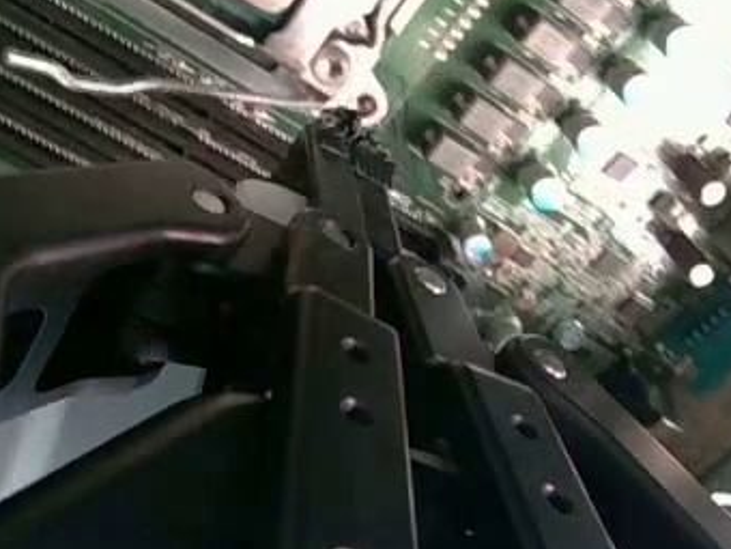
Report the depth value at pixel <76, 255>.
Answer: About 9.0 cm from the camera.
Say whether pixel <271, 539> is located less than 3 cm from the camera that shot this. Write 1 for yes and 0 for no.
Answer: 0
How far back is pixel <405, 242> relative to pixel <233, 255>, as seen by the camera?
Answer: 9.1 cm more distance.
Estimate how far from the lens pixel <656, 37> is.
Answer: Somewhere near 18.3 cm.
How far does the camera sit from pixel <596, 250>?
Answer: The depth is 21.5 cm.
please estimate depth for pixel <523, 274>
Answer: Depth: 21.6 cm.
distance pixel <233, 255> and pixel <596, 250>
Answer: Roughly 12.8 cm.
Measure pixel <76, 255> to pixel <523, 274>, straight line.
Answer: ~14.5 cm
